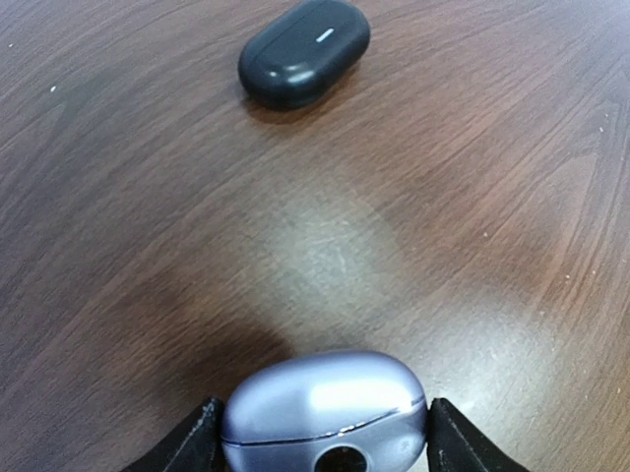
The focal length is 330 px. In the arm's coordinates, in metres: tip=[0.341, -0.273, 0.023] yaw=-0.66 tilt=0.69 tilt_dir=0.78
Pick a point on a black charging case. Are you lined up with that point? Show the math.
Black charging case: at (300, 54)
Spot straight below the gripper: (327, 417)
Gap right in the picture ≈ -0.012 m
Gap up in the picture ≈ 0.125 m
Picture right, in the arm's axes = (cos(yaw), sin(yaw)) = (cos(-0.66), sin(-0.66)) = (0.790, -0.613)
Picture up, in the arm's axes = (-sin(yaw), cos(yaw)) = (0.613, 0.790)
Move = gap right · picture right + gap up · picture up = -0.012 · (0.790, -0.613) + 0.125 · (0.613, 0.790) = (0.067, 0.106) m
New position = tip + move = (0.341, -0.273) + (0.067, 0.106) = (0.408, -0.167) m
Length of the move = √(0.067² + 0.106²) = 0.125 m
Lined up (within 0.02 m)? 0.125 ≥ 0.02, so no
